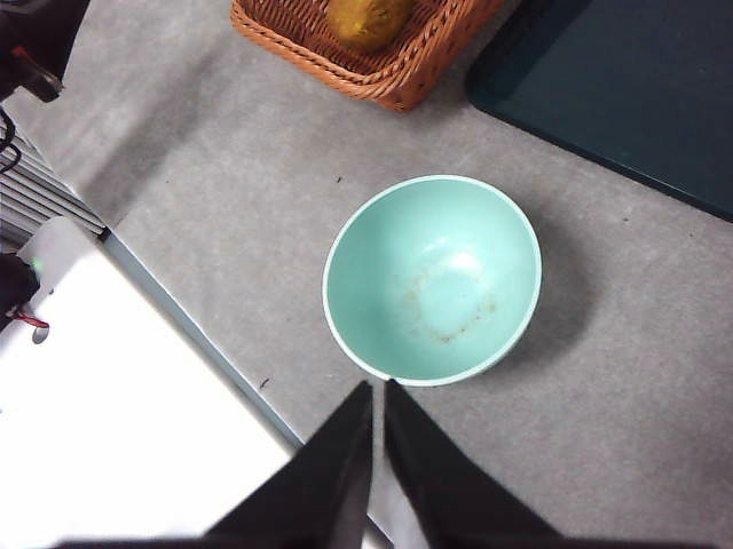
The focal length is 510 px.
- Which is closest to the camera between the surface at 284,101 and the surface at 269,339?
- the surface at 269,339
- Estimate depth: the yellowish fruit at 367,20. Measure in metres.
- roughly 0.378 m
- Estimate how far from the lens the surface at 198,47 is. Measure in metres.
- roughly 0.510 m
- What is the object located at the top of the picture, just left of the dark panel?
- It is a brown woven basket.
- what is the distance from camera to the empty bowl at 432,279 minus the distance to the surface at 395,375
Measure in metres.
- roughly 0.061 m
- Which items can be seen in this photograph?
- The photograph shows a bowl, a wicker basket holding a yellowish item, a dark tray-like object, a white surface and the dark fingers of a gripper.
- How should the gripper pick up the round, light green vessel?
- Grasp it gently by its rim.
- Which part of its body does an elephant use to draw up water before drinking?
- An elephant uses its trunk to draw up water.
